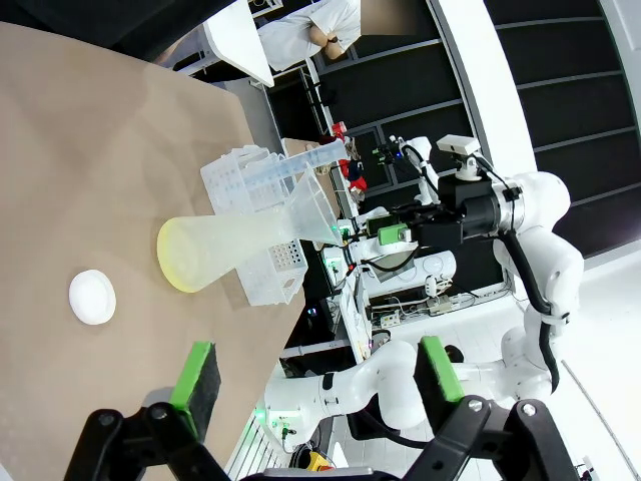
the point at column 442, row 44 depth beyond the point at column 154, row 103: 3324 mm
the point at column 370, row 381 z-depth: 836 mm
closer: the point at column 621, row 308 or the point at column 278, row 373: the point at column 278, row 373
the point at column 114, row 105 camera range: 396 mm
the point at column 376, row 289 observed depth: 3710 mm
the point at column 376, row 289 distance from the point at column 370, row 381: 2913 mm
